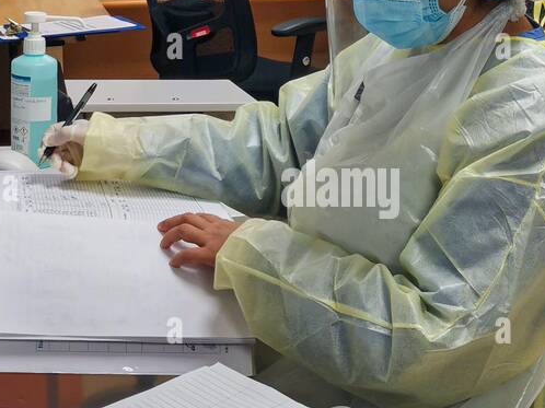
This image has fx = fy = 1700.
Width across the hand sanitizer bottle, please. In feet, please.
=> I'd say 0.2 ft.
How much length does the hand sanitizer bottle have? In feet, please.
=> About 0.7 ft.
Estimate how far from the lens the hand sanitizer bottle is. In feet, please.
=> That's 7.7 ft.
